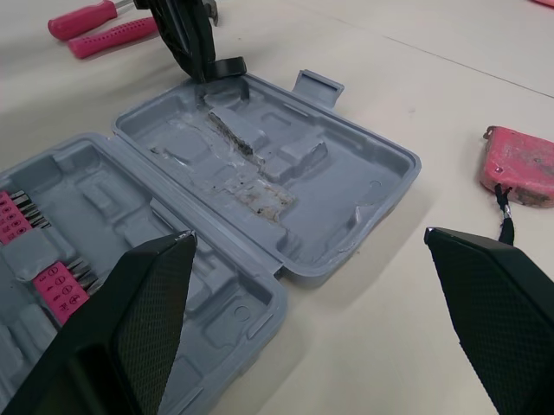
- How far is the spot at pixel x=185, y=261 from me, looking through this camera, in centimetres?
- The depth is 9.2 centimetres.
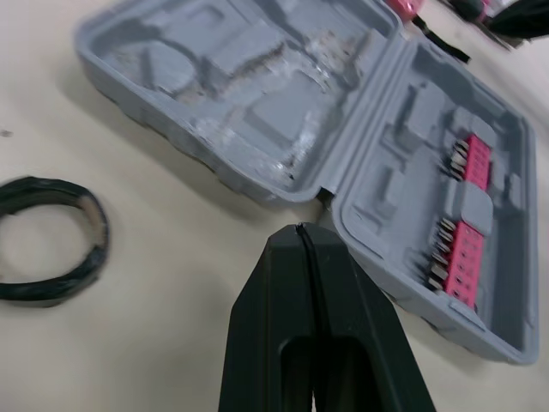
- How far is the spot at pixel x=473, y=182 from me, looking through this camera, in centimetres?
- The depth is 20.1 centimetres.
